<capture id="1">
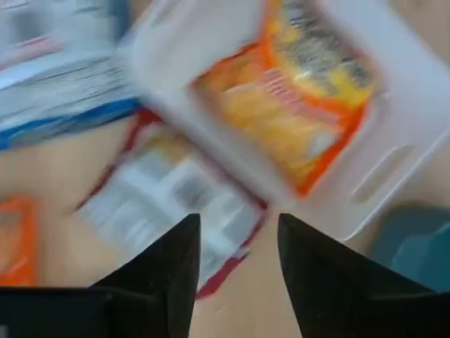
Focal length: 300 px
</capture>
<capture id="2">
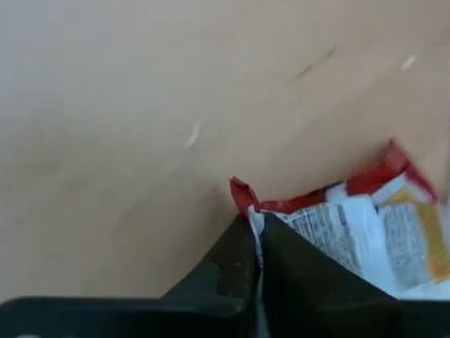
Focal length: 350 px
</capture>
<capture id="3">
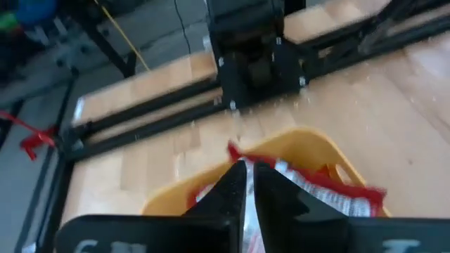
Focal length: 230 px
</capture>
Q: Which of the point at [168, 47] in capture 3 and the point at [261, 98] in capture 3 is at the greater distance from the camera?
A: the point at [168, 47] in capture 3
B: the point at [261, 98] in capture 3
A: A: the point at [168, 47] in capture 3
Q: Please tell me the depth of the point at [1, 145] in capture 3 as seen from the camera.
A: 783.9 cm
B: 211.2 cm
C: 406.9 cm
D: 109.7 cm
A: B: 211.2 cm
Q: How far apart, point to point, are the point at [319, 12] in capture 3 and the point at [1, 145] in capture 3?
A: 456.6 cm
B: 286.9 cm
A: B: 286.9 cm
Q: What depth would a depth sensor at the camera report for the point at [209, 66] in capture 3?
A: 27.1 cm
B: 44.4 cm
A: B: 44.4 cm
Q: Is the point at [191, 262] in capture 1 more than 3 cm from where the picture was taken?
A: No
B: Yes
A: B: Yes
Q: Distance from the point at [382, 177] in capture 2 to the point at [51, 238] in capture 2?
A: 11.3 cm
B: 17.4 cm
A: A: 11.3 cm
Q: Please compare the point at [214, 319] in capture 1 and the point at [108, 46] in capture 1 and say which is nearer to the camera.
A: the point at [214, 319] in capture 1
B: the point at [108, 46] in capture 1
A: B: the point at [108, 46] in capture 1
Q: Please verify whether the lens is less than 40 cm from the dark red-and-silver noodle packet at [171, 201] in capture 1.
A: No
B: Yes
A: B: Yes
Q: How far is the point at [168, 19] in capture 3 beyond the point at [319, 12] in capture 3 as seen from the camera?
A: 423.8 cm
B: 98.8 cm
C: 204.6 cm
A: C: 204.6 cm
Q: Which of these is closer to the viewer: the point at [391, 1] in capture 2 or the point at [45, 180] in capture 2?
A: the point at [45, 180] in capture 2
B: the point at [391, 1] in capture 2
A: A: the point at [45, 180] in capture 2
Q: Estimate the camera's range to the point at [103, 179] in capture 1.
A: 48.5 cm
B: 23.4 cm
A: B: 23.4 cm
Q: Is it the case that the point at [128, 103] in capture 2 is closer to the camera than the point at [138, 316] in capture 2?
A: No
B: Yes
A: A: No
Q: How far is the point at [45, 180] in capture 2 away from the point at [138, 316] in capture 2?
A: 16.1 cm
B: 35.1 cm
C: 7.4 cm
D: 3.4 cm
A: C: 7.4 cm
